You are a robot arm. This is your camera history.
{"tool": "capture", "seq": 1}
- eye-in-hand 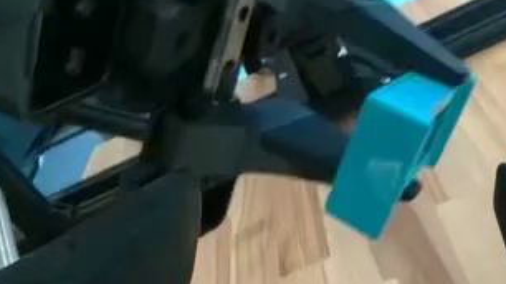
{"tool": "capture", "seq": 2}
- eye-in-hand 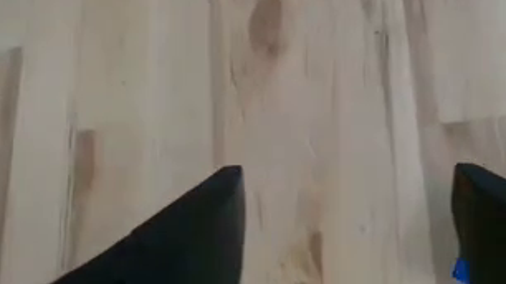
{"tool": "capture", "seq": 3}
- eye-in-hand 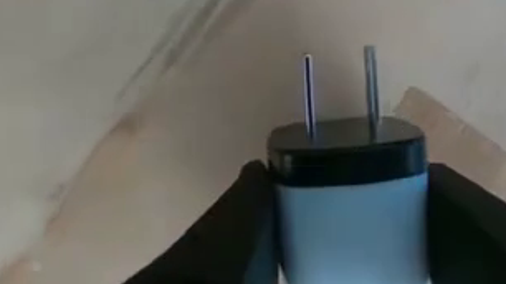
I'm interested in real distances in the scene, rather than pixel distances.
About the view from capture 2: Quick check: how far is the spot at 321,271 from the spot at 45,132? 6.7 inches.
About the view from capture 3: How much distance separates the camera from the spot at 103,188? 4.9 inches.
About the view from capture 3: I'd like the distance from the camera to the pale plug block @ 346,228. 3.6 inches.
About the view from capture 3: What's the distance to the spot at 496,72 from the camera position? 4.6 inches.
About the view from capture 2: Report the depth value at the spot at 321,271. 8.5 inches.
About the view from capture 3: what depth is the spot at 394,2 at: 4.5 inches.
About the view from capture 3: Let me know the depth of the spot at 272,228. 3.5 inches.
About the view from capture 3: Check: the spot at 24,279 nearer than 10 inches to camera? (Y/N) Y.
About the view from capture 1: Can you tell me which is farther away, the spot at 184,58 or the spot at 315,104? The spot at 315,104.
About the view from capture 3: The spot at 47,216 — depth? 4.9 inches.
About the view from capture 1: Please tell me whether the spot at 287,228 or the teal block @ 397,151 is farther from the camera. The spot at 287,228.
